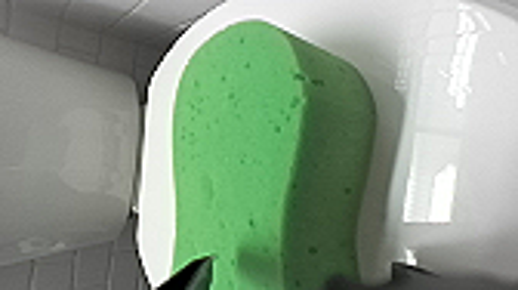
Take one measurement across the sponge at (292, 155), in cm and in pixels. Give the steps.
True size ~ 11.7 cm
Edge pixels: (174, 155), (368, 155)
Apparent size = 368 - 174 = 194 px
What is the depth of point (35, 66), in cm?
42.4
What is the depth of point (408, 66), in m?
0.14
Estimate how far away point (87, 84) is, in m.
0.47
